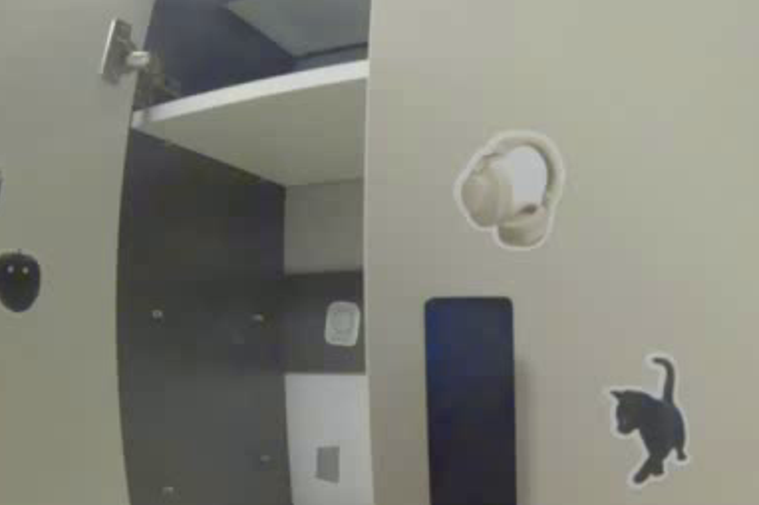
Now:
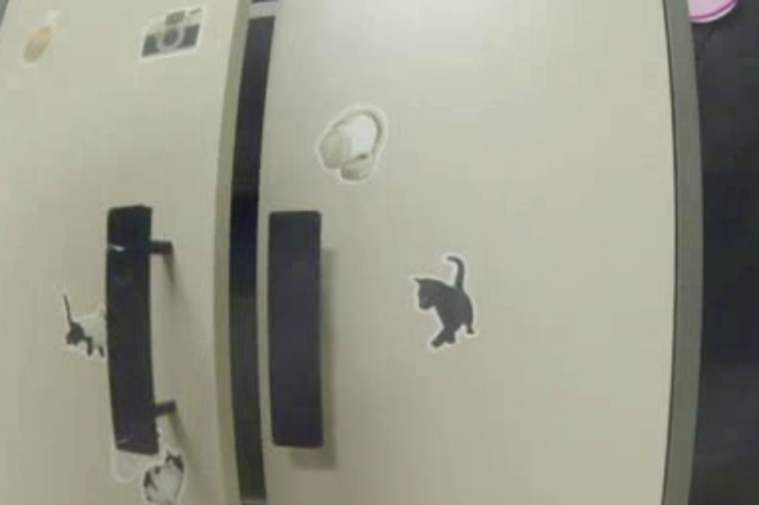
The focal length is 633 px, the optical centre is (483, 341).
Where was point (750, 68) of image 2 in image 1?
out of view
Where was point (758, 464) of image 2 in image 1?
out of view
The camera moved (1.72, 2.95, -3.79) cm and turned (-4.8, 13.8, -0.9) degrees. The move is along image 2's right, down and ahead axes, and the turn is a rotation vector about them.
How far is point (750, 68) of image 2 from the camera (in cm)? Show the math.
Match in image 1: out of view, so can't triangulate
Depth by eye ~ 70.1 cm
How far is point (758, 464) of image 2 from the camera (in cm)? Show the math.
Match in image 1: out of view, so can't triangulate
Depth by eye ~ 79.1 cm
